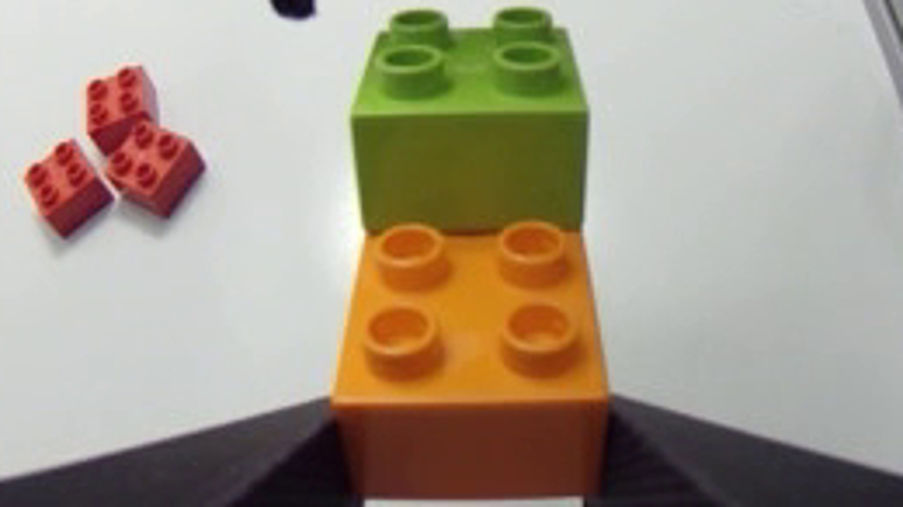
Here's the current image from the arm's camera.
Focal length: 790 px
### To pick up the green brick @ (474, 123), how wide is it across? Tell me briefly.
Looks like 31 millimetres.

### Compute the norm of the vector from the orange brick @ (474, 359) to the green brick @ (474, 123). Tell me briefly.
About 31 millimetres.

